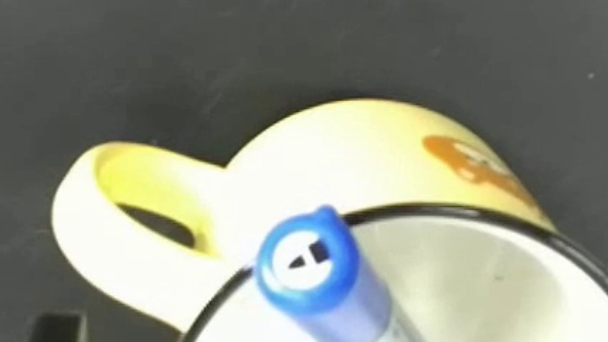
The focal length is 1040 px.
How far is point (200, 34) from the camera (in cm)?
26.1
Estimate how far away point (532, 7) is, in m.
0.254
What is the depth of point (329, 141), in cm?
23.7
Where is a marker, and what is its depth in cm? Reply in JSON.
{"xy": [336, 298], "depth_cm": 16.6}
